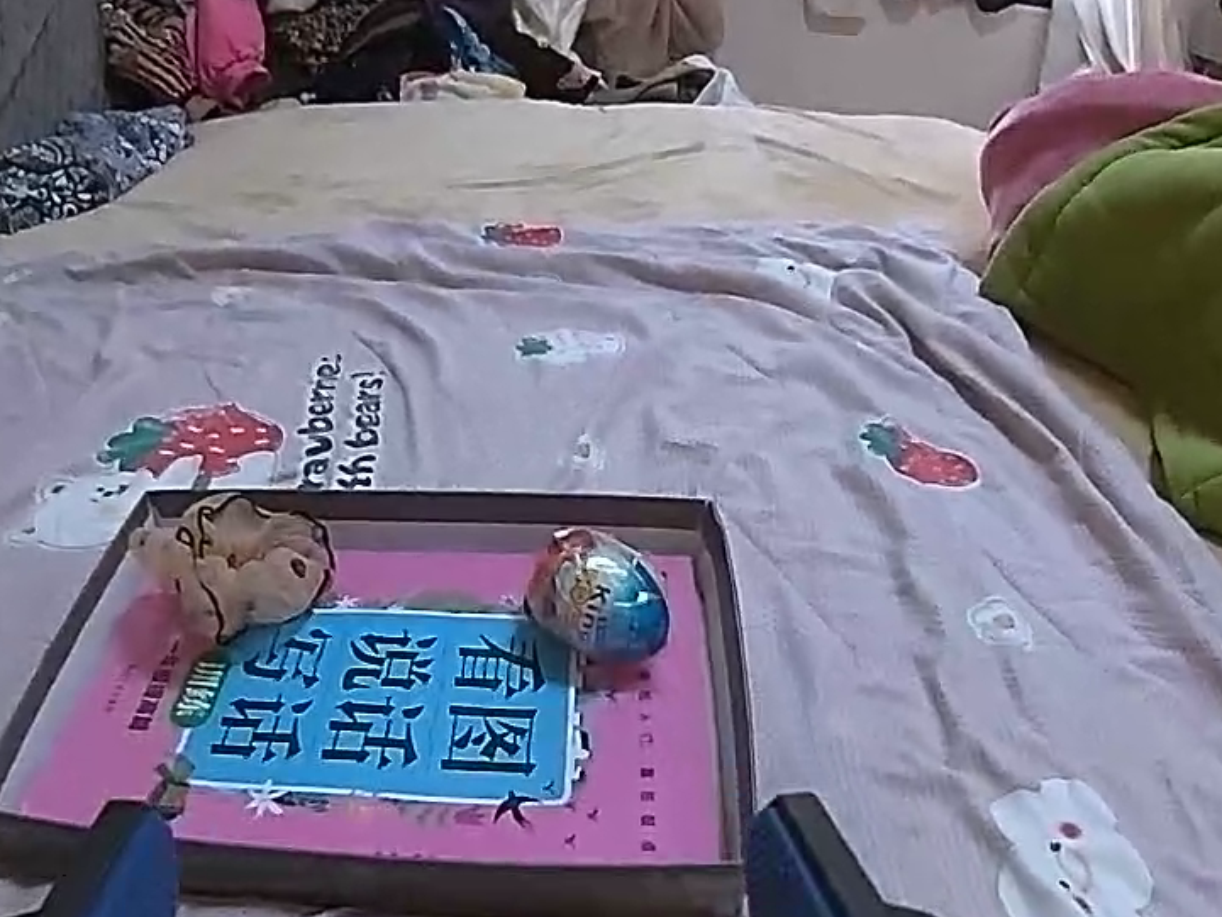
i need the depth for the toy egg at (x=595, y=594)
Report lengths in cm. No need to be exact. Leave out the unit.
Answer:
44
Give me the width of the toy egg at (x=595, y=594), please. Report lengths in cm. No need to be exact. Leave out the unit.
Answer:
7
